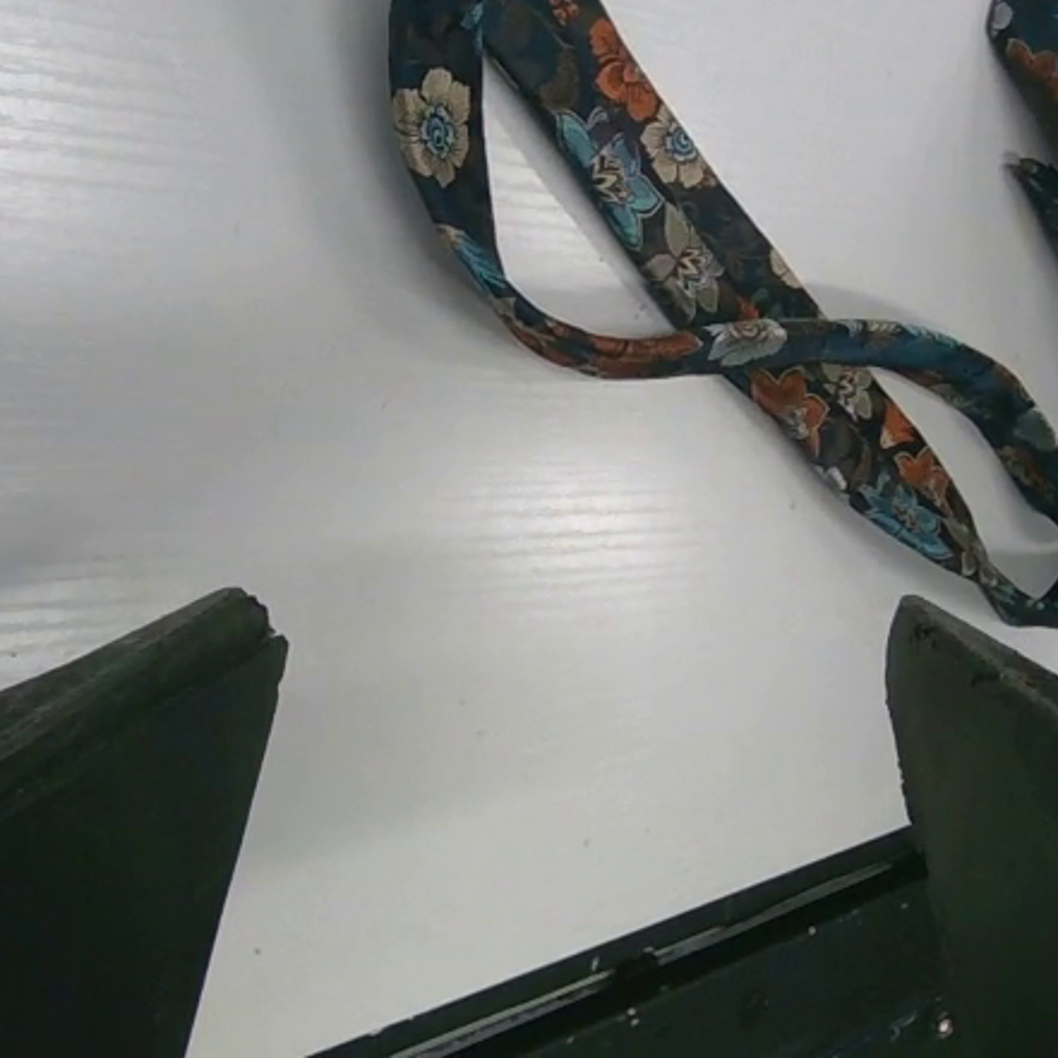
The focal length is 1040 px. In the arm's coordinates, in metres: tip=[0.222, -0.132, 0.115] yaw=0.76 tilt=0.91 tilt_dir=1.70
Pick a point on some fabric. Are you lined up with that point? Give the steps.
Fabric: at (493, 1)
Spot straight below the gripper: (298, 491)
Gap right in the image ≈ 0.047 m
Gap up in the image ≈ 0.109 m
Image right, in the arm's axes = (cos(yaw), sin(yaw)) = (cos(0.76), sin(0.76)) = (0.725, 0.689)
Image up, in the arm's axes = (-sin(yaw), cos(yaw)) = (-0.689, 0.725)
Move = gap right · image right + gap up · image up = 0.047 · (0.725, 0.689) + 0.109 · (-0.689, 0.725) = (-0.041, 0.111) m
Target = tip + move = (0.222, -0.132) + (-0.041, 0.111) = (0.181, -0.021) m
Distance to move = √((-0.041)² + 0.111²) = 0.118 m
Lined up (within 0.02 m)? 0.118 ≥ 0.02, so no
